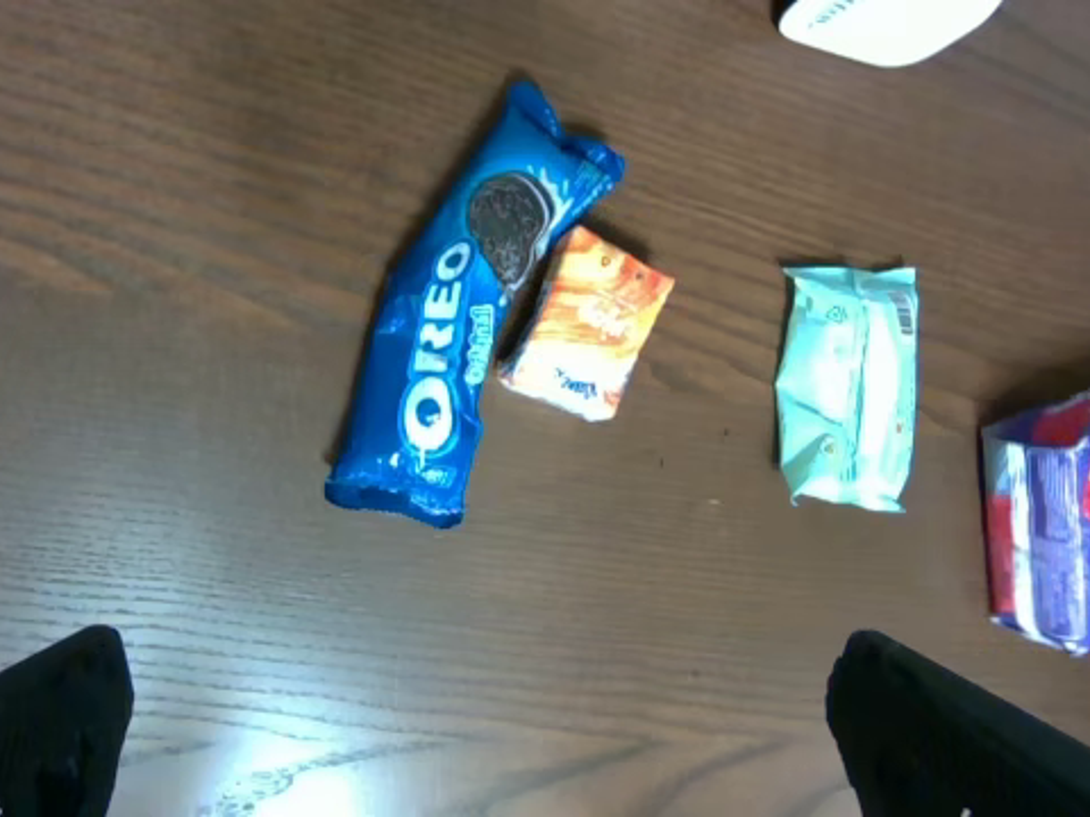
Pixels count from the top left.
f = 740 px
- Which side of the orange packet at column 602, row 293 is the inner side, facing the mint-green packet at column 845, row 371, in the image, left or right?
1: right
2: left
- 1: right
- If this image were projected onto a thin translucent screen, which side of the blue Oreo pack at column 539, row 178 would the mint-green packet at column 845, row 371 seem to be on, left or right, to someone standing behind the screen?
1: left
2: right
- 1: left
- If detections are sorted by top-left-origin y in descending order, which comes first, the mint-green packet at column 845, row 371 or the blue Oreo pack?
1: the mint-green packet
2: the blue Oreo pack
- 1: the mint-green packet
